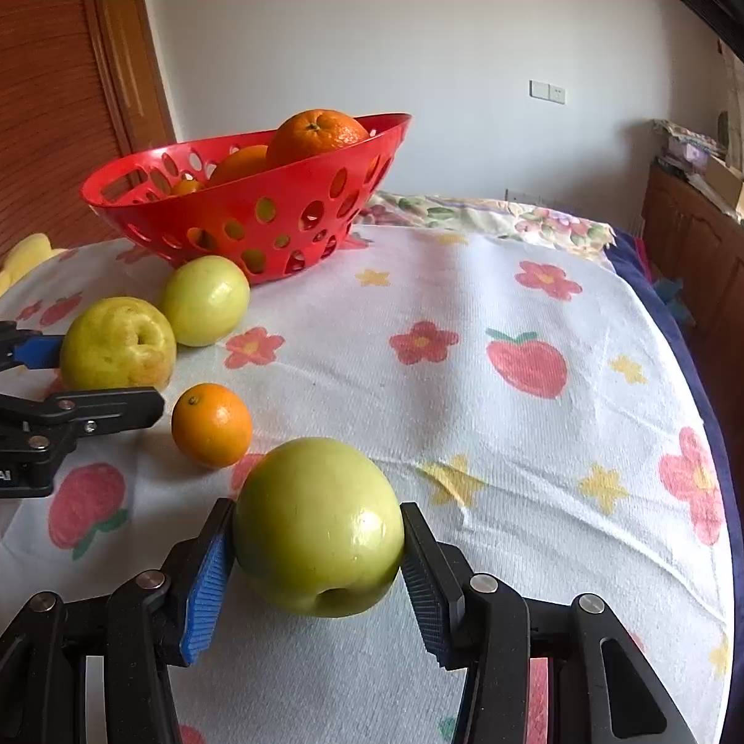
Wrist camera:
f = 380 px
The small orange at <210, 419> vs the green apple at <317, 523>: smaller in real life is the small orange.
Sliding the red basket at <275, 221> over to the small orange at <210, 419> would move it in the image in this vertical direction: down.
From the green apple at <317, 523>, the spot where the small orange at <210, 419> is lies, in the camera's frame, 3.9 cm to the left, 2.3 cm up and 4.9 cm forward.
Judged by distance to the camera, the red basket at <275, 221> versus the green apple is farther.
